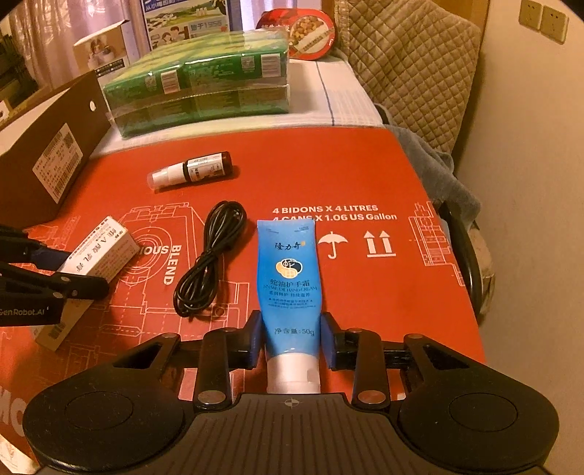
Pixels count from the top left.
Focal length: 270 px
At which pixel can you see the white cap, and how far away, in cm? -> (x=293, y=374), 12.2 centimetres
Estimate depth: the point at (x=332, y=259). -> 20.3 centimetres
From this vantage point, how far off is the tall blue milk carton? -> no tall blue milk carton in this image
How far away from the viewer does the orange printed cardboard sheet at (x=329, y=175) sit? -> 26.1 centimetres
